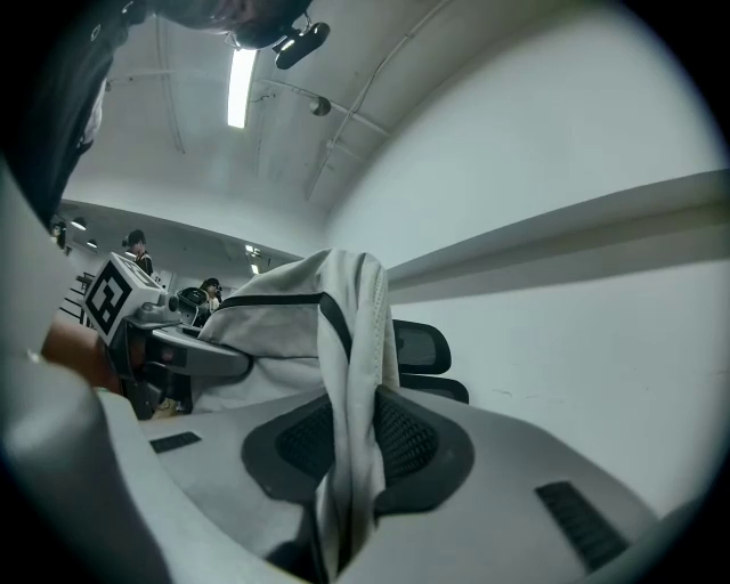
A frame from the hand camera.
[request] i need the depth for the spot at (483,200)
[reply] 45.2 cm
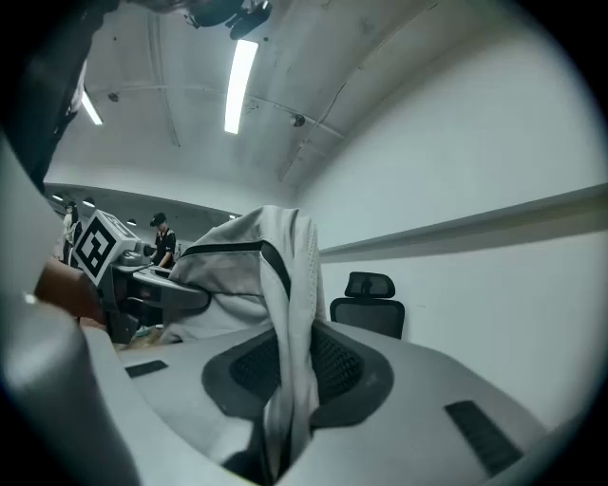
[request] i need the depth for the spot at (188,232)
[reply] 252.1 cm
